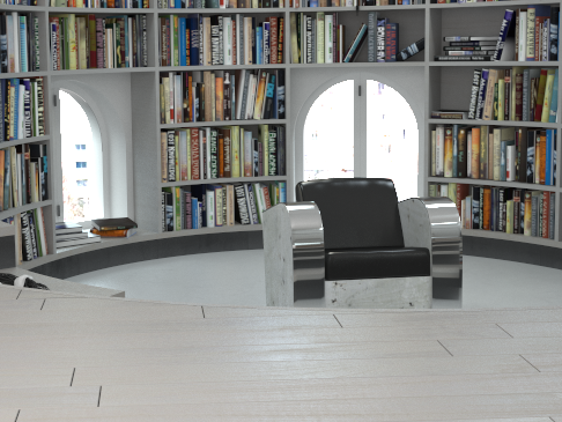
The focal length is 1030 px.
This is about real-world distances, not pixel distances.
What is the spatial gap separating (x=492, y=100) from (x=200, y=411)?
508cm

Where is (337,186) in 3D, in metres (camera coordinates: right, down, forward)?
(0.29, -0.13, 5.36)

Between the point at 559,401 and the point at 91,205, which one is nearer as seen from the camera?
the point at 559,401

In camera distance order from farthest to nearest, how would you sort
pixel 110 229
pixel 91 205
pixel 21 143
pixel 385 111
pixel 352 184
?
1. pixel 385 111
2. pixel 91 205
3. pixel 110 229
4. pixel 21 143
5. pixel 352 184

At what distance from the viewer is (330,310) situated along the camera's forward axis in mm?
2808

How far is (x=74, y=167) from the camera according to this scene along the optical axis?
27304mm

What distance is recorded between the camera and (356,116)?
7500 millimetres

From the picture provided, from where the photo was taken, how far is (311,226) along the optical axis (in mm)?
4794

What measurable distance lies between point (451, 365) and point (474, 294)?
3.64 metres

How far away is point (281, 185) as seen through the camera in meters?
7.16

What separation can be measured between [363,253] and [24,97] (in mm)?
2250

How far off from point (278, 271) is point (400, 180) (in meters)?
27.9

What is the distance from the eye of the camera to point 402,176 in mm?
32729

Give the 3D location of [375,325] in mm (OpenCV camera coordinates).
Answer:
(238, 291, 2663)

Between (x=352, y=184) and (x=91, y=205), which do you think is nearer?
(x=352, y=184)

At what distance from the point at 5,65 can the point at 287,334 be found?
3.60m

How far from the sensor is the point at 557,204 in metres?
6.49

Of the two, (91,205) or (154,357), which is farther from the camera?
(91,205)

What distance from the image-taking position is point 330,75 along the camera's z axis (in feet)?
24.2

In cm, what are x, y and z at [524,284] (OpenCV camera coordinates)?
(140, 43, 613)

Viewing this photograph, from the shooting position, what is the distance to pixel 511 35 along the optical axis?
6696 mm

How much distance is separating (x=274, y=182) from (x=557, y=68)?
2077 millimetres

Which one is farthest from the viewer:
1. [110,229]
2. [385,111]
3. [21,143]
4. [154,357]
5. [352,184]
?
[385,111]
